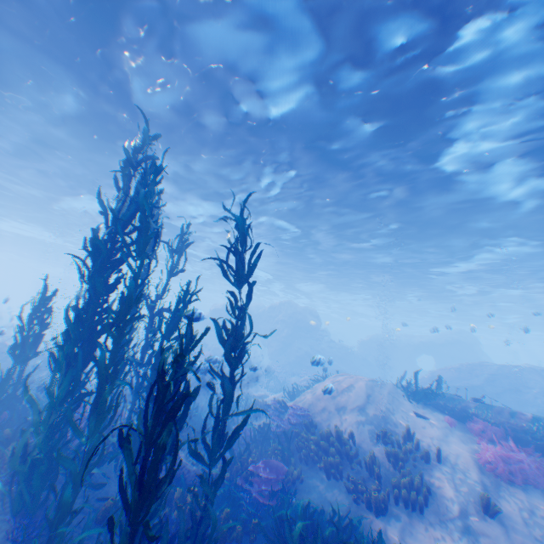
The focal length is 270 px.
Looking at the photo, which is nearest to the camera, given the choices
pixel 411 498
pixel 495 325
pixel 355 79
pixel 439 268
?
pixel 411 498

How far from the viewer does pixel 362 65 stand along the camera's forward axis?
812 cm

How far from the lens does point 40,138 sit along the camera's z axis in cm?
1411

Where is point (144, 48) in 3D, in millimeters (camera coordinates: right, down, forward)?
(-4086, -7126, 8688)

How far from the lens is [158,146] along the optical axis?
1327 cm

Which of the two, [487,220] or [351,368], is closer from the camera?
[487,220]

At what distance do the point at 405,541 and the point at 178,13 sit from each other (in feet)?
48.7

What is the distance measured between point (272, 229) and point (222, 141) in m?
9.14

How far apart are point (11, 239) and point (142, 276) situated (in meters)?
44.4

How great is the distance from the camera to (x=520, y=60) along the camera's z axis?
24.2 feet

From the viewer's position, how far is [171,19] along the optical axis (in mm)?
7734

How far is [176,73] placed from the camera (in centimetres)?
934

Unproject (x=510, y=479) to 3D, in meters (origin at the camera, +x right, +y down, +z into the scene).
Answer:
(6.88, 5.99, 7.84)

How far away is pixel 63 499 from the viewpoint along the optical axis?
13.7ft

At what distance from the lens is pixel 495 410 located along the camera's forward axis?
10.3 m

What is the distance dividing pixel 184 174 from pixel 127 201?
9804 millimetres

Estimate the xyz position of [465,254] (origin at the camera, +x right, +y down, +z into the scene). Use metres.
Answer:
(13.89, -1.25, 19.53)

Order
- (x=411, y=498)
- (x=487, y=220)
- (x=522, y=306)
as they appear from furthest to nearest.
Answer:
(x=522, y=306), (x=487, y=220), (x=411, y=498)

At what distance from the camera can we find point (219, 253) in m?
28.7

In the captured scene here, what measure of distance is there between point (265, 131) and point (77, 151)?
429 inches

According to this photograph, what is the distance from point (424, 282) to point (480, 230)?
12023mm

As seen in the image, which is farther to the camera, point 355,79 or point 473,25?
point 355,79

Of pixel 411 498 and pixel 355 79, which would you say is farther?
pixel 355 79
